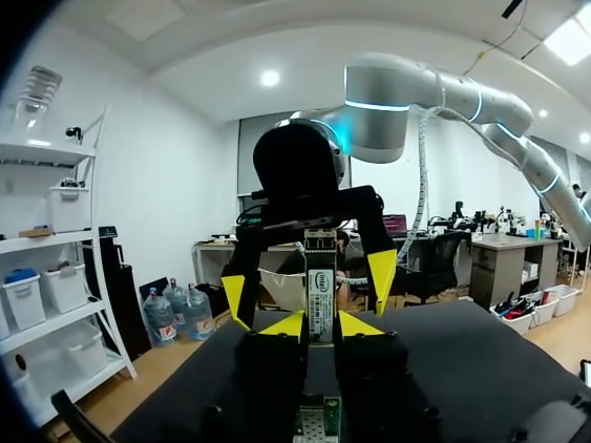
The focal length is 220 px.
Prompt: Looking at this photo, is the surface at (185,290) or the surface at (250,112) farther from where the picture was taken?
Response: surface at (250,112)

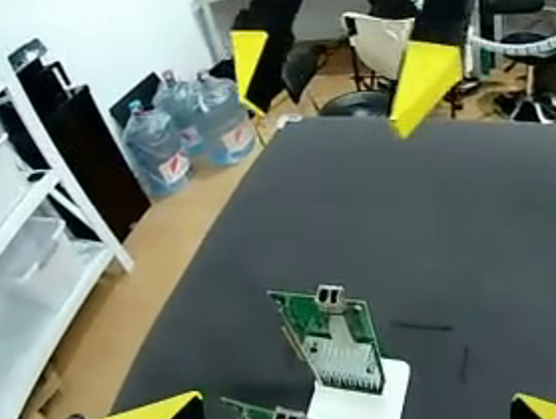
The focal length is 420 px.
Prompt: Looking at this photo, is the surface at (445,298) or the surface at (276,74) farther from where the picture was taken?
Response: surface at (445,298)

